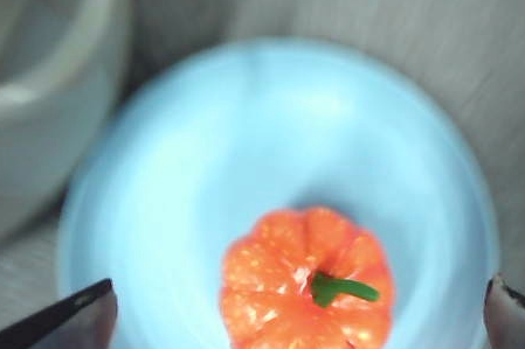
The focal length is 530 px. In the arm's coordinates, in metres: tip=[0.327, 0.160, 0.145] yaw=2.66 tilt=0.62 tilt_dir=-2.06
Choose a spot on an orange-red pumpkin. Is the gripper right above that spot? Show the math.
Orange-red pumpkin: pixel (305, 297)
Spot straight below the gripper: (298, 305)
Gap right in the picture ≈ 0.003 m
Gap up in the picture ≈ 0.004 m
Picture right, in the arm's axes = (cos(yaw), sin(yaw)) = (cos(2.66), sin(2.66)) = (-0.886, 0.463)
Picture up, in the arm's axes = (-sin(yaw), cos(yaw)) = (-0.463, -0.886)
Move = gap right × picture right + gap up × picture up = 0.003 × (-0.886, 0.463) + 0.004 × (-0.463, -0.886) = (-0.005, -0.002) m
Goal = tip + move = (0.327, 0.160) + (-0.005, -0.002) = (0.322, 0.158) m
Distance to move = √((-0.005)² + (-0.002)²) = 0.005 m
Lined up (within 0.02 m)? 0.005 < 0.02, so yes
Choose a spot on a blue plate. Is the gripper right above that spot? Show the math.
Blue plate: pixel (178, 159)
Spot straight below the gripper: (298, 305)
Gap right in the picture ≈ -0.064 m
Gap up in the picture ≈ 0.076 m
Picture right, in the arm's axes = (cos(yaw), sin(yaw)) = (cos(2.66), sin(2.66)) = (-0.886, 0.463)
Picture up, in the arm's axes = (-sin(yaw), cos(yaw)) = (-0.463, -0.886)
Move = gap right × picture right + gap up × picture up = -0.064 × (-0.886, 0.463) + 0.076 × (-0.463, -0.886) = (0.022, -0.097) m
Goal = tip + move = (0.327, 0.160) + (0.022, -0.097) = (0.349, 0.063) m
Distance to move = √(0.022² + (-0.097)²) = 0.099 m
Lined up (within 0.02 m)? 0.099 ≥ 0.02, so no
